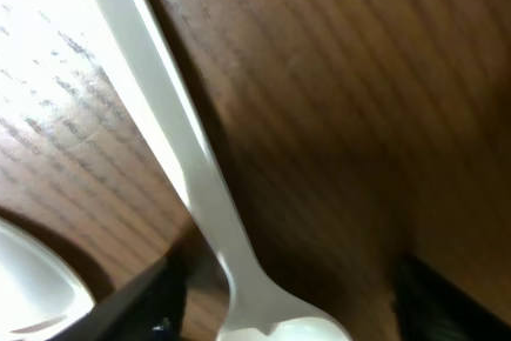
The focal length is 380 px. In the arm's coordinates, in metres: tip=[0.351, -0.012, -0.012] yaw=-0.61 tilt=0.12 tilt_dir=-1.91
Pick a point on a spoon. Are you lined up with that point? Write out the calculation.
Spoon: at (276, 326)
Going straight down, the gripper lands at: (281, 286)
Gap right in the image: about -0.001 m
Gap up in the image: about -0.011 m
Image right, in the arm's axes = (cos(yaw), sin(yaw)) = (cos(-0.61), sin(-0.61)) = (0.820, -0.573)
Image up, in the arm's axes = (-sin(yaw), cos(yaw)) = (0.573, 0.820)
Move = gap right * image right + gap up * image up = -0.001 * (0.820, -0.573) + (-0.011) * (0.573, 0.820) = (-0.007, -0.008) m
Goal = tip + move = (0.351, -0.012) + (-0.007, -0.008) = (0.344, -0.020) m
Distance to move = sqrt((-0.007)^2 + (-0.008)^2) = 0.011 m
Lined up (within 0.02 m)? 0.011 < 0.02, so yes
